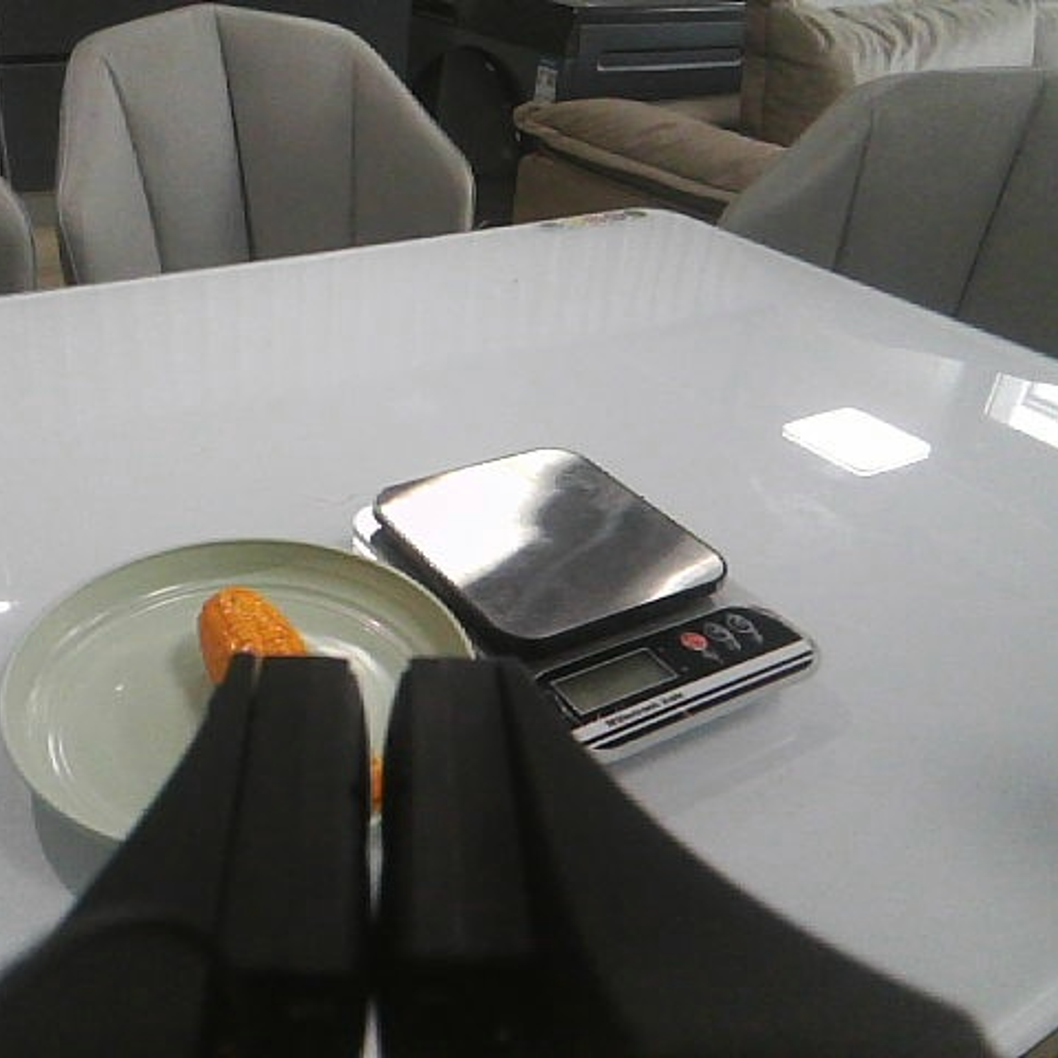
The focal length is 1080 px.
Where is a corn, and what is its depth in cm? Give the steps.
Location: (250, 627)
Edge pixels: (198, 643), (284, 615)
Apparent size = √((284 − 198)² + (643 − 615)²) = 90 px
True size ≈ 3.8 cm
Distance = focal length × true size / apparent size = 1080 × 3.8 / 90 = 45.6 cm
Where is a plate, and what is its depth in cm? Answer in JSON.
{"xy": [89, 686], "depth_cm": 46.6}
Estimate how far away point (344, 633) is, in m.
0.512
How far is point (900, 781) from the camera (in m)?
0.462
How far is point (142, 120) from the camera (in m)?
1.176
